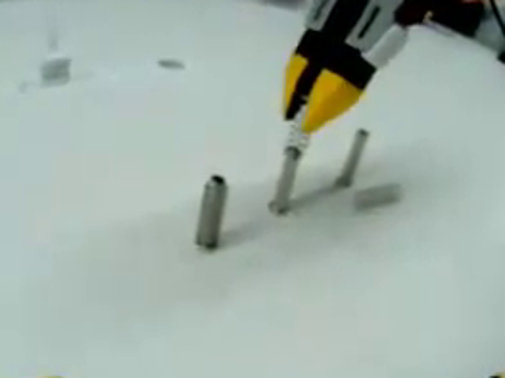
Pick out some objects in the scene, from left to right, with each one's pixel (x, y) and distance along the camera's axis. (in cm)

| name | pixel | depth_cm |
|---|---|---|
| silver metal block | [54, 70] | 40.9 |
| metal cylinder | [214, 202] | 25.9 |
| metal cylinder | [292, 156] | 30.1 |
| silver metal block | [369, 198] | 36.8 |

